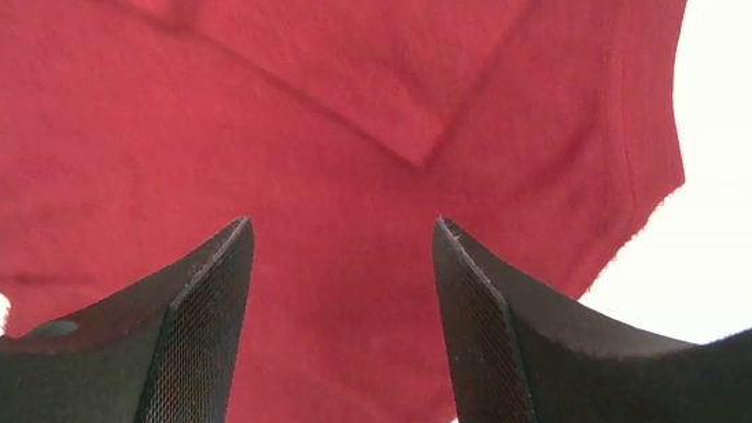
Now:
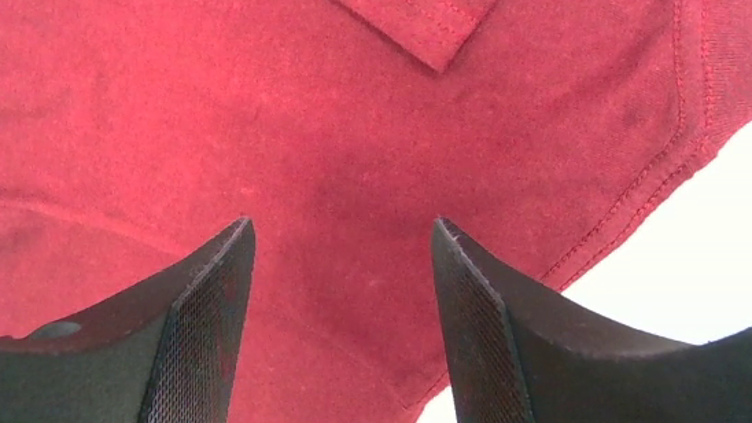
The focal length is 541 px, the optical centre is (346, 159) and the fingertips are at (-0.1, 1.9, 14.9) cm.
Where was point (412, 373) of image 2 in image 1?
[416, 419]
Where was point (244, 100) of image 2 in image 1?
[260, 195]
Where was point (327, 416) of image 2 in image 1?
out of view
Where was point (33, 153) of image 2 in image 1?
[79, 244]
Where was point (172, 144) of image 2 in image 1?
[199, 232]
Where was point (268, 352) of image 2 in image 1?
[289, 409]
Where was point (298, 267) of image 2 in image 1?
[312, 332]
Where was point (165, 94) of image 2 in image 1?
[192, 190]
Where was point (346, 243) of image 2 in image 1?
[353, 311]
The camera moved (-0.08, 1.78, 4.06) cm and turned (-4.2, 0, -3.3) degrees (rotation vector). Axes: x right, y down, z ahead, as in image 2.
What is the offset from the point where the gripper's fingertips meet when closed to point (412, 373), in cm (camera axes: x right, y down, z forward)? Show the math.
In image 1: (416, 419)
Lens distortion: small
Corrected for the turn = (416, 419) rotated by (4.2, 0, 3.3) degrees = (400, 375)
Parallax in x = 400 - 412 = -12 px
Pixels from centre = 400 - 346 = 54 px
Depth = (focal length * move right - pixels from centre * move ahead) / parallax = (541 * (-0.08) - 54 * 4.06) / (-12) = (-43.28 - 219.24) / (-12) = -262.52 / (-12) = 21.9 cm
Right of the camera = (x - centre x) * depth / focal length = (412 - 346) * 21.9 / 541 = 2.7 cm
Down from the camera = (y - centre y) * depth / focal length = (373 - 159) * 21.9 / 541 = 8.7 cm
From the fingertips = (right, down, depth) - fingertips = (2.7, 8.7, 21.9) - (-0.1, 1.9, 14.9) = (2.8, 6.8, 7.0) cm
If I closed now, would that point be between the fingertips? no
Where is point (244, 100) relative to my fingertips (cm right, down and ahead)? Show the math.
In image 1: (260, 195)
Lens distortion: small
Corrected for the turn = (260, 195) rotated by (4.2, 0, 3.3) degrees = (259, 150)
Parallax in y = 150 - 100 = 50 px
Pixels from centre = 150 - 159 = -9 px
Depth = (focal length * move down - pixels from centre * move ahead) / parallax = (541 * 1.78 - (-9) * 4.06) / 50 = (962.98 - (-36.54)) / 50 = 999.52 / 50 = 20.0 cm
Right of the camera = (x - centre x) * depth / focal length = (244 - 346) * 20.0 / 541 = -3.8 cm
Down from the camera = (y - centre y) * depth / focal length = (100 - 159) * 20.0 / 541 = -2.2 cm
From the fingertips = (right, down, depth) - fingertips = (-3.8, -2.2, 20.0) - (-0.1, 1.9, 14.9) = (-3.7, -4.1, 5.1) cm
If I closed now, would that point be between the fingertips? no
